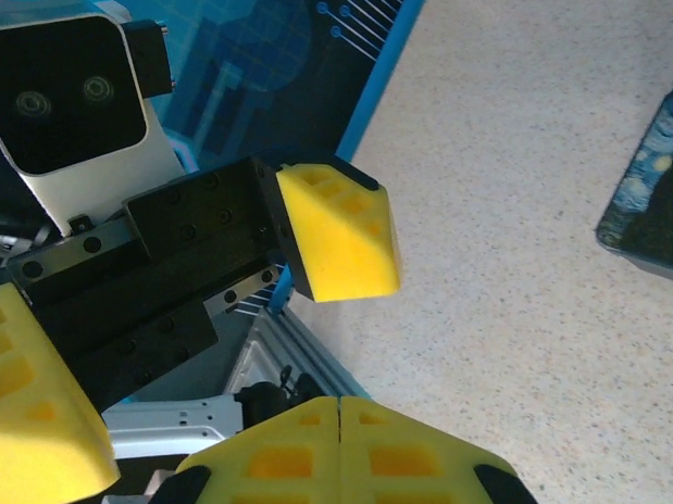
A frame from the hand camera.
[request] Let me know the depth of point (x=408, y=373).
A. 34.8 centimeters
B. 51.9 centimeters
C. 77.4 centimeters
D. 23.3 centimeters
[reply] B
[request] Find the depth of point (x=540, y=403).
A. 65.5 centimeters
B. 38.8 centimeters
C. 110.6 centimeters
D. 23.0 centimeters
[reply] B
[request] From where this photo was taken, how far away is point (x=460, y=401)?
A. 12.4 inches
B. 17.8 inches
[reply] B
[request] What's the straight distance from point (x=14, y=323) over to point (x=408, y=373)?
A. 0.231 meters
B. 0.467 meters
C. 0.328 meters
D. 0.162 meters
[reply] B
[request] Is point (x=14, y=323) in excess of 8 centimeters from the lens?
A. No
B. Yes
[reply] B
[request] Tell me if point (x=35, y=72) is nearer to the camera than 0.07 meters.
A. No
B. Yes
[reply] A
